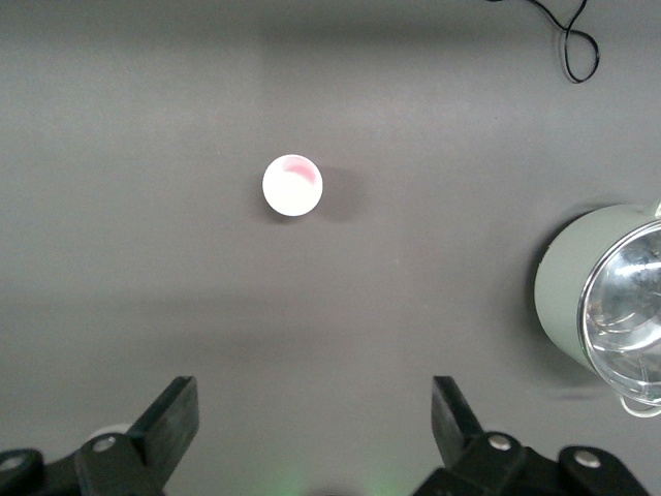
Operator: Of the two, the surface at [477, 479] and the surface at [495, 141], which is closest to the camera?
Robot: The surface at [477, 479]
Operator: Of the two, the surface at [572, 313] and the surface at [37, 362], which is closest to the camera?
Robot: The surface at [572, 313]
Operator: Checking: how far is the surface at [233, 192] from my camera right now?
Robot: 23.0 in
Operator: what depth is the surface at [29, 315] at
Robot: 24.1 in
Operator: How far into the scene is the surface at [152, 78], counting from the camera?
Robot: 21.8 in
Operator: Now find how far the surface at [477, 479] is from the surface at [152, 78].
Robot: 24.3 in
